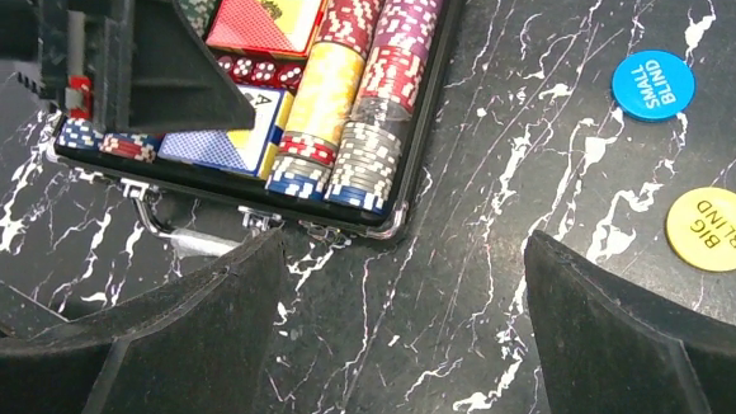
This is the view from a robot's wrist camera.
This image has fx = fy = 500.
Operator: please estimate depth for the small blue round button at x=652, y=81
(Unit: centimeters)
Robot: Maybe 32.6 cm.
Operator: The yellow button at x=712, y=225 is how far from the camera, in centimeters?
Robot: About 29.3 cm from the camera.
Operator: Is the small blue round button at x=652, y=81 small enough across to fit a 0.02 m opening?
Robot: no
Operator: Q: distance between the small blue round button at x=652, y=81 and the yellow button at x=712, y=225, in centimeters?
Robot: 9.9 cm
